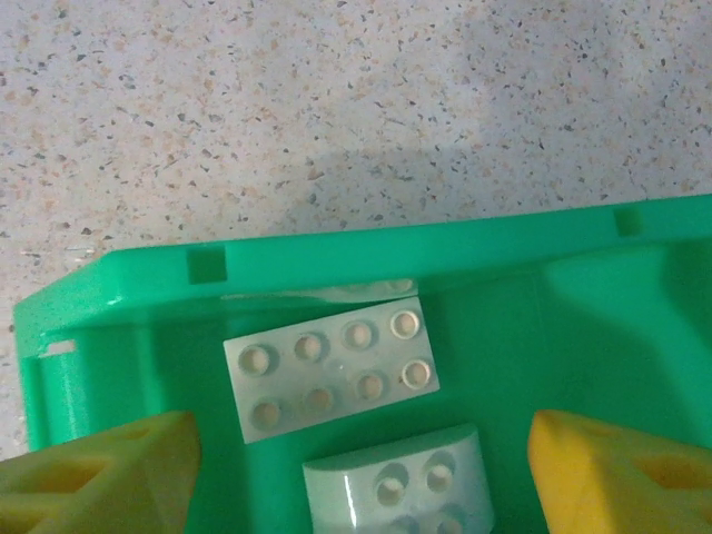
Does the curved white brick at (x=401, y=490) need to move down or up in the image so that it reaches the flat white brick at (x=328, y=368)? Up.
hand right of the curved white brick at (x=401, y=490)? No.
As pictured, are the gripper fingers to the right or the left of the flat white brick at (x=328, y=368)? Right.
